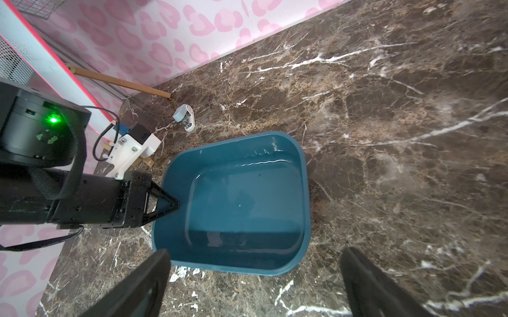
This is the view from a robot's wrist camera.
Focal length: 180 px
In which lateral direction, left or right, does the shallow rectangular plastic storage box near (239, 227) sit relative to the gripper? left
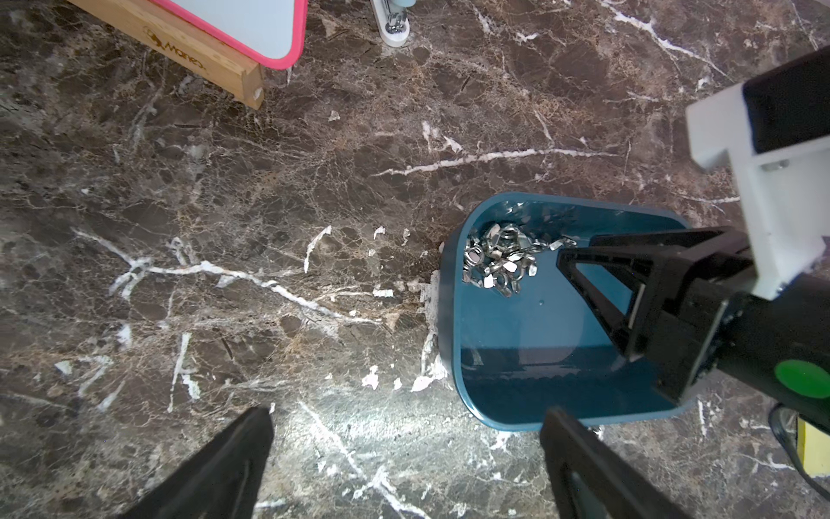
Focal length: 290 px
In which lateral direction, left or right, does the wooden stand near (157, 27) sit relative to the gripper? left
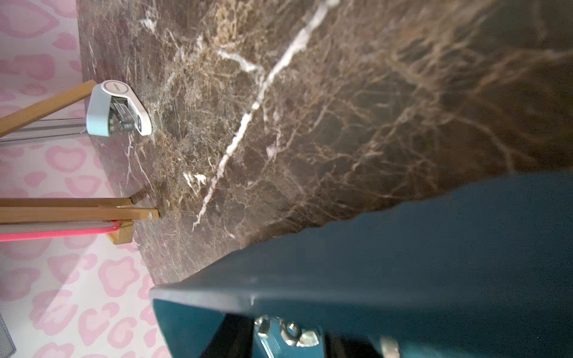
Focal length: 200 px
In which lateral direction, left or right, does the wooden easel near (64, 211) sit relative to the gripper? left
